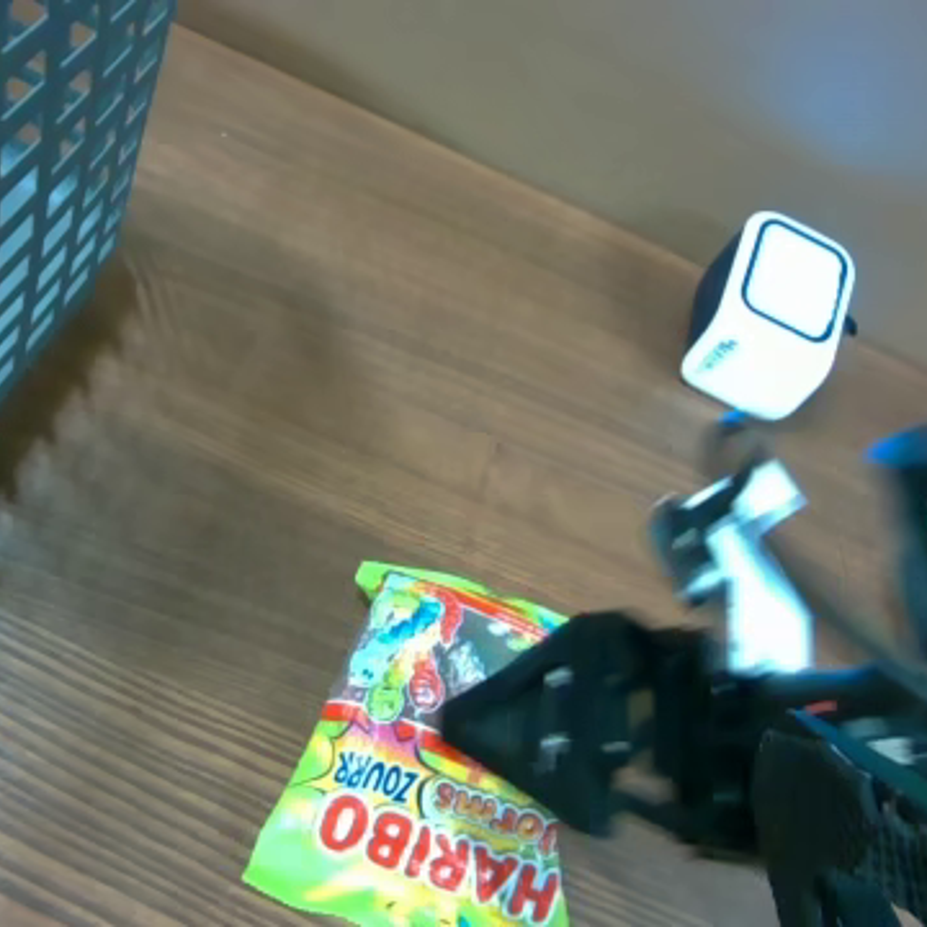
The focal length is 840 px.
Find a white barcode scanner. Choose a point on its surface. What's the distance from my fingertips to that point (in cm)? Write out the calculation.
Where the fingertips would meet: pixel (337, 761), depth ≈ 9.5 cm
White barcode scanner: pixel (773, 292), depth ≈ 57.9 cm
Ahead = object depth - fingertip depth = 57.9 - 9.5 = 48.4 cm
Right of the fingertips ≈ 29.9 cm
Down from the fingertips ≈ -15.4 cm
Distance = √(ahead² + right² + down²) = √(48.4² + 29.9² + (-15.4)²) = 58.9 cm
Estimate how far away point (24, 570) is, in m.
0.39
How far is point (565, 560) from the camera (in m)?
0.49
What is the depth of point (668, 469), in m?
0.56
